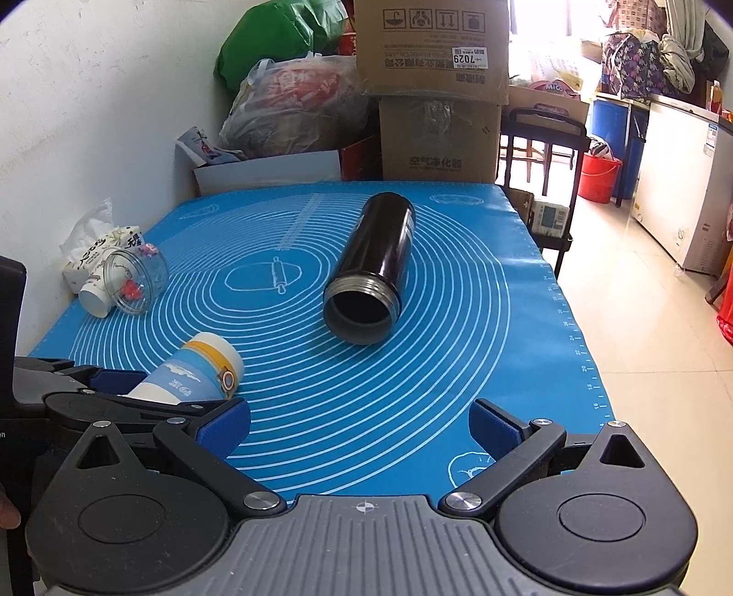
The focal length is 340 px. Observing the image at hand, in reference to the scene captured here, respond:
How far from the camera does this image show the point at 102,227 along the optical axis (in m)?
0.424

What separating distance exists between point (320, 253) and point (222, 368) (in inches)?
9.11

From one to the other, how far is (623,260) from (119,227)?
5.879 ft

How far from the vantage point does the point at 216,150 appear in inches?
23.26

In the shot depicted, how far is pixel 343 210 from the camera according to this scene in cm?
52.0

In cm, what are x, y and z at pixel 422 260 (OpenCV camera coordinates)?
(6.4, -7.0, 38.8)

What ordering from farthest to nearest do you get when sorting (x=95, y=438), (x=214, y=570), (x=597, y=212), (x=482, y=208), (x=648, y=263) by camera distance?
(x=597, y=212)
(x=648, y=263)
(x=482, y=208)
(x=95, y=438)
(x=214, y=570)

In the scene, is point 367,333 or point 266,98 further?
point 266,98

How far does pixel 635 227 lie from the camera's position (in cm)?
150.9

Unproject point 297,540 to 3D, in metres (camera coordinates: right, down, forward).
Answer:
(-0.011, 0.035, 0.046)

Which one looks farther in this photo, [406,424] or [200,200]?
[200,200]

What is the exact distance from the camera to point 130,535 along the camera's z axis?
39mm

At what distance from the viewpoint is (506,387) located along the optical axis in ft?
0.796

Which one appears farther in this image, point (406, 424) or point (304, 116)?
point (304, 116)

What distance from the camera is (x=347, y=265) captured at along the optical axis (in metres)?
0.276

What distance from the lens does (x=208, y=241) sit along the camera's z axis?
0.484m

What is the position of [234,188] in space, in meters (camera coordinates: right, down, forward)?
(-0.294, -0.296, 0.681)

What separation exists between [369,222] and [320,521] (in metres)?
0.310

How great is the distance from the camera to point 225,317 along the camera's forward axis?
33.5 centimetres

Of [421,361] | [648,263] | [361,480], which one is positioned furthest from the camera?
[648,263]

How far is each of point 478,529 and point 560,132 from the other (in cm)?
77.0

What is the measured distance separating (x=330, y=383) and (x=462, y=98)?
518 millimetres

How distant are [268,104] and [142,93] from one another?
28.9cm
